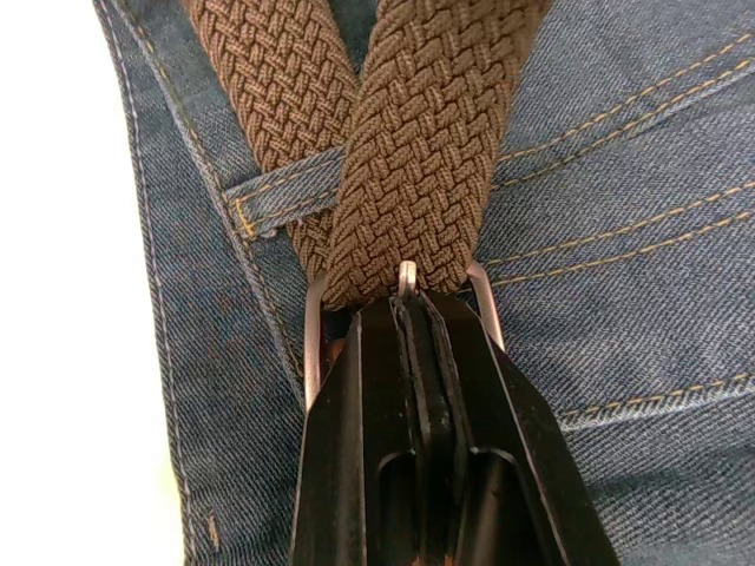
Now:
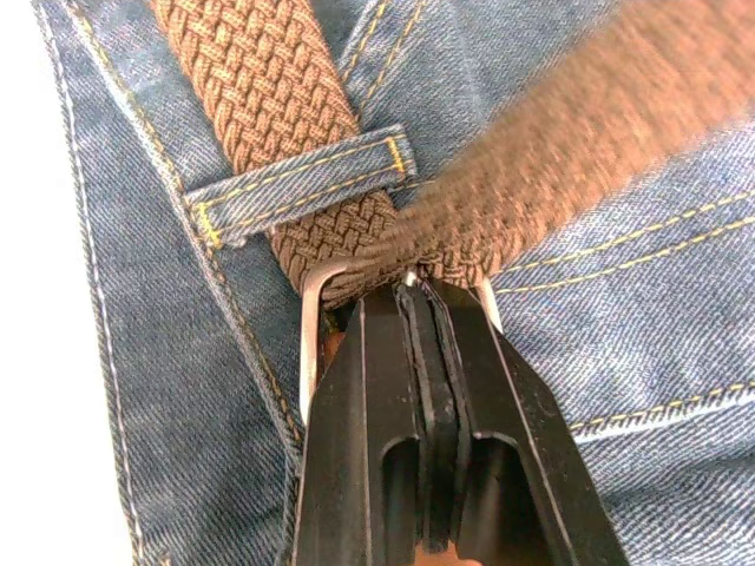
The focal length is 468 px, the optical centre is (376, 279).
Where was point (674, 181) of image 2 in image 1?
[696, 164]
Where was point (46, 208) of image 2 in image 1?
[114, 207]
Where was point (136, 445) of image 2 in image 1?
[185, 414]
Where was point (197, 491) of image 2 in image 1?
[236, 456]
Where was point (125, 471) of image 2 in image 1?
[176, 436]
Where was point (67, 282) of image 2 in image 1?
[130, 272]
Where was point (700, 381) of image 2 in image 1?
[722, 365]
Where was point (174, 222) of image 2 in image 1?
[220, 217]
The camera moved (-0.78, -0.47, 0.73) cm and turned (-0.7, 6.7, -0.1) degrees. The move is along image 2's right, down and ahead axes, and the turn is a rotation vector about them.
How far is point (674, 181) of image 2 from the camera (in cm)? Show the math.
Same point in image 1: (696, 164)
Lens distortion: small
With the camera's turn undone = (696, 164) rotated by (0.7, -6.7, 0.1) degrees = (622, 166)
Parallax in x = 622 - 674 = -52 px
Pixels from centre = 622 - 376 = 246 px
Depth = (focal length * move right - pixels from centre * move ahead) / parallax = (468 * (-0.78) - 246 * 0.73) / (-52) = (-365.04 - 179.58) / (-52) = -544.62 / (-52) = 10.5 cm
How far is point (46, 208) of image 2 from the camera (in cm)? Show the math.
Same point in image 1: (114, 207)
Lens distortion: small
With the camera's turn undone = (114, 207) rotated by (0.7, -6.7, 0.1) degrees = (36, 195)
Parallax in y = 195 - 208 = -13 px
Pixels from centre = 195 - 279 = -84 px
Depth = (focal length * move down - pixels from centre * move ahead) / parallax = (468 * (-0.47) - (-84) * 0.73) / (-13) = (-219.96 - (-61.32)) / (-13) = -158.64 / (-13) = 12.2 cm
